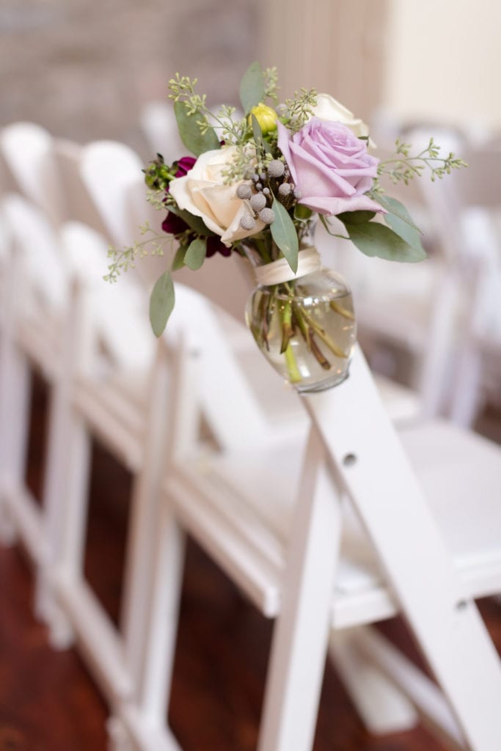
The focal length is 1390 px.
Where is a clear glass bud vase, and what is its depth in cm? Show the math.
Position in the image: (306, 329)
Edges: (289, 281), (326, 387)
Span in pixels = sqrt((326 - 289)^2 + (387 - 281)^2) = 112 px
True span ≈ 8.8 cm
Distance = focal length * true span / span in pixels = 1390 * 8.8 / 112 = 109.2 cm
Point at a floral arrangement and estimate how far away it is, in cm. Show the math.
Position in the image: (273, 188)
Edges: (111, 251), (463, 164)
Span in pixels = sqrt((463 - 111)^2 + (251 - 164)^2) = 363 px
True span ≈ 27.0 cm
Distance = focal length * true span / span in pixels = 1390 * 27.0 / 363 = 103.4 cm
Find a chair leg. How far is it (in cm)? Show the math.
Position in the image: (163, 620)
Edges: (152, 725), (167, 502)
Span in pixels = sqrt((167 - 152)^2 + (725 - 502)^2) = 224 px
True span ≈ 25.2 cm
Distance = focal length * true span / span in pixels = 1390 * 25.2 / 224 = 156.4 cm
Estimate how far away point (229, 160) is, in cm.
103.8
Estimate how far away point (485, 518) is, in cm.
134.6
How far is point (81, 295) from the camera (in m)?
1.805
